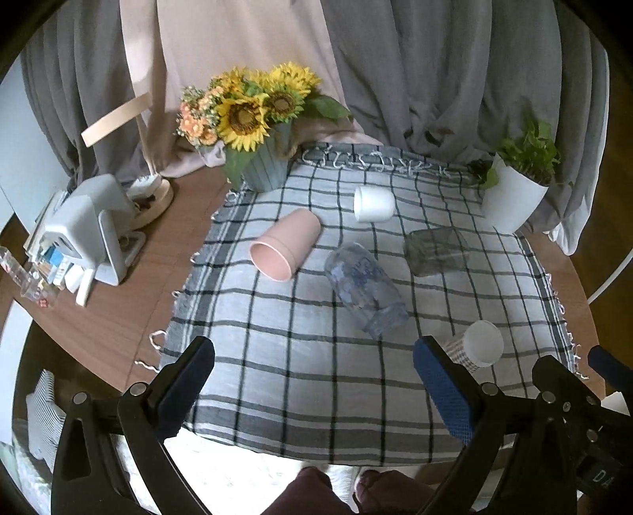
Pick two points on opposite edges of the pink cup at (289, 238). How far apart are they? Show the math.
Physical size ≈ 12.2 cm
Opposite edges: (261, 273), (311, 211)
Size in the image = √((311 − 261)² + (273 − 211)²) = 80 px
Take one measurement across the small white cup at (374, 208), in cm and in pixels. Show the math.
Physical size ≈ 6.3 cm
Opposite edges: (374, 186), (374, 222)
Size in the image = 222 − 186 = 36 px
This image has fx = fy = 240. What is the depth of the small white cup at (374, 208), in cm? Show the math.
Depth = focal length × physical size ÷ size in the image = 240 × 6.3 ÷ 36 = 42.0 cm
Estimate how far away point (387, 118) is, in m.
0.462
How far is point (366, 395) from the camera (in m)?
0.261
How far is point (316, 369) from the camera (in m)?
0.285
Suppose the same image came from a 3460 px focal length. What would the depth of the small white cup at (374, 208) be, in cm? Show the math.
Depth = focal length × physical size ÷ size in the image = 3460 × 6.3 ÷ 36 = 605.5 cm
